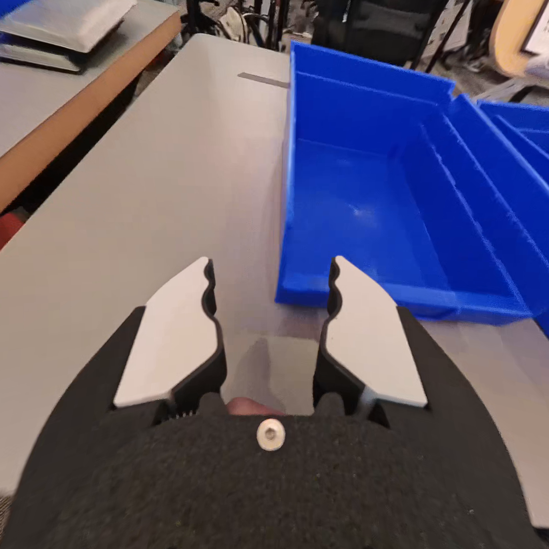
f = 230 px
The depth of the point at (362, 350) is 7.2 cm.
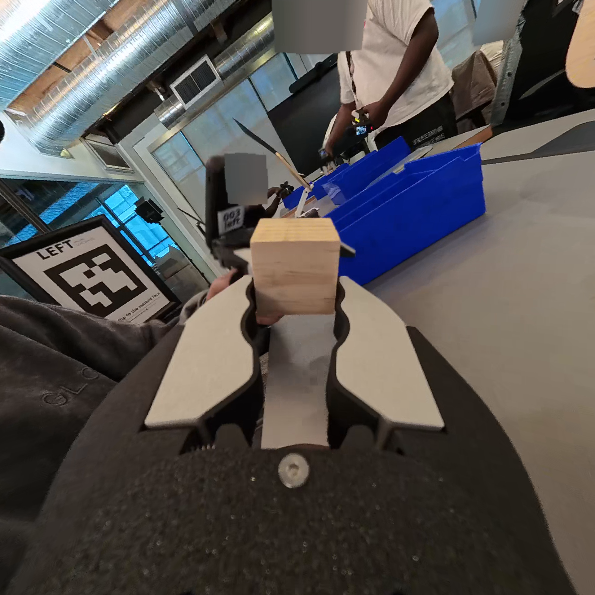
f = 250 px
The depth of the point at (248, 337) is 9.0 cm.
